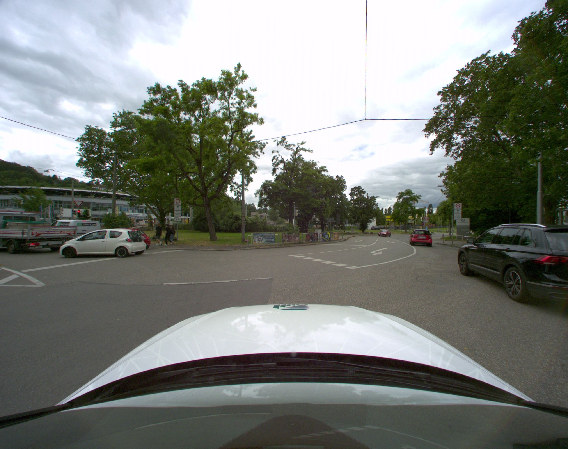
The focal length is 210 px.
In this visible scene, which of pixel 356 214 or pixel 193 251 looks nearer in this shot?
pixel 193 251

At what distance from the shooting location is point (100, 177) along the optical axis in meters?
31.1

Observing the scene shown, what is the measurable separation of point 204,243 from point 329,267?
13.8m

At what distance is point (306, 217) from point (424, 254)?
1270 inches

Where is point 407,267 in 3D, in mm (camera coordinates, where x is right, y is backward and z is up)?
(4433, -7877, -1608)

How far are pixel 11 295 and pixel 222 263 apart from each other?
537 cm

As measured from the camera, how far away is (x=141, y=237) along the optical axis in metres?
11.7

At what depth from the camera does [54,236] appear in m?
12.2

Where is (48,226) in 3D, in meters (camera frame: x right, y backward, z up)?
(-13.45, -11.94, -0.20)

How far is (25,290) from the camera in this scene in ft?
16.9

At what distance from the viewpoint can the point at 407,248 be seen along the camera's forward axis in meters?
14.9

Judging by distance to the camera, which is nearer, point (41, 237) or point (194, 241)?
point (41, 237)

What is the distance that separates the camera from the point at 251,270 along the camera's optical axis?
293 inches

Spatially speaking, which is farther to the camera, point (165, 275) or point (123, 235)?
point (123, 235)

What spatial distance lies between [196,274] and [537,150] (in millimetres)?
18775

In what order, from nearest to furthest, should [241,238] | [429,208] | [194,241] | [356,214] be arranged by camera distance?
[194,241], [241,238], [356,214], [429,208]

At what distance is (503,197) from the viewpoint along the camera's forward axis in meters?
22.4

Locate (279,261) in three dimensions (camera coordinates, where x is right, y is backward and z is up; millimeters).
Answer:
(-360, -9399, -1660)

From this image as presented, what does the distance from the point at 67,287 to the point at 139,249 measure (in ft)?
22.0

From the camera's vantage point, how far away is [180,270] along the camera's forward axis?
7.38 meters

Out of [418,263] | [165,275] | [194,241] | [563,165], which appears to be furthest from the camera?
[194,241]

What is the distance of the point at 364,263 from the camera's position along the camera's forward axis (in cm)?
858

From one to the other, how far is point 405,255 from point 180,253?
41.4 feet
